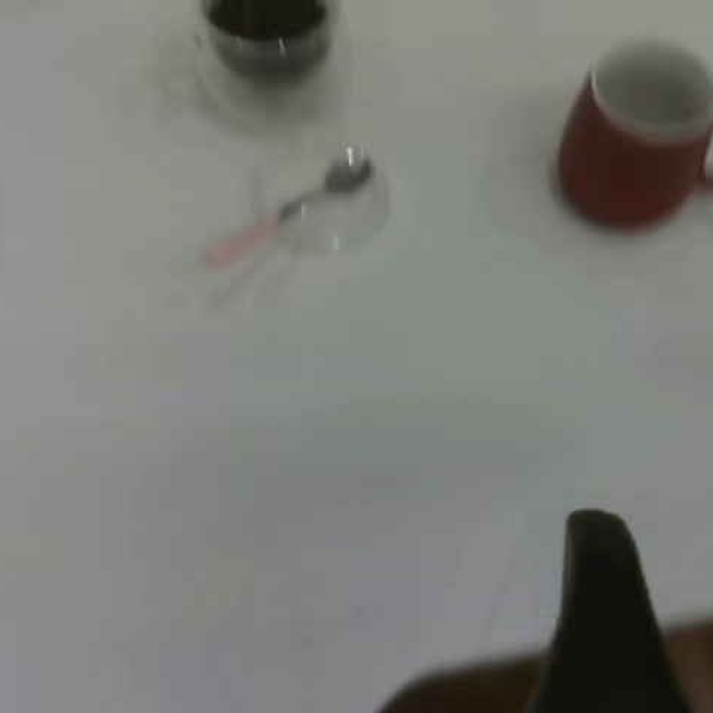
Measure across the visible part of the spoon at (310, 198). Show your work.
Physical span ≈ 12.8 cm
Endpoints: (219, 266), (369, 156)
Span in pixels = sqrt((369 - 219)^2 + (266 - 156)^2) = 186 px
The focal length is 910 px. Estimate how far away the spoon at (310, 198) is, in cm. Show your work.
Distance = focal length * physical span / span in pixels = 910 * 12.8 / 186 = 62.6 cm
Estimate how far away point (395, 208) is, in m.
0.60
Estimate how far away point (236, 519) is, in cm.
49.0
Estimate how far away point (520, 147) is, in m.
0.64
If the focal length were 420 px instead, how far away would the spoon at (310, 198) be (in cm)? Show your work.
Distance = focal length * physical span / span in pixels = 420 * 12.8 / 186 = 28.9 cm
